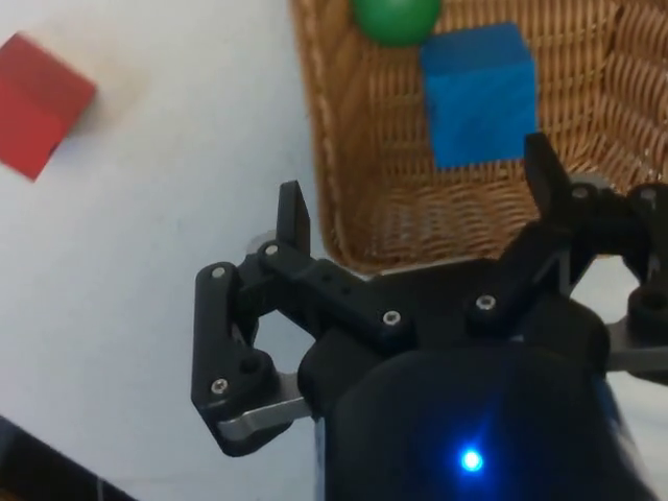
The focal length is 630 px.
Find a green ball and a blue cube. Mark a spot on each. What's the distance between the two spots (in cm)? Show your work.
Green ball: pixel (398, 23), depth ~ 28.4 cm
Blue cube: pixel (481, 68), depth ~ 28.6 cm
Gap across the image ~ 4.2 cm
Depth gap = 28.6 - 28.4 = 0.2 cm
Straight-line distance = sqrt(gap across the image**2 + depth gap**2) = sqrt(4.2**2 + 0.2**2) = 4.2 cm
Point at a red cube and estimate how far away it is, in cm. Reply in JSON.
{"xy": [45, 96], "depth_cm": 33.8}
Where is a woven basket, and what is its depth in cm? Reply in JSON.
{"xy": [392, 211], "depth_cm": 39.0}
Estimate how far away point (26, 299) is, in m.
0.50
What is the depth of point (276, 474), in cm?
66.3
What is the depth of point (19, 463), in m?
0.78
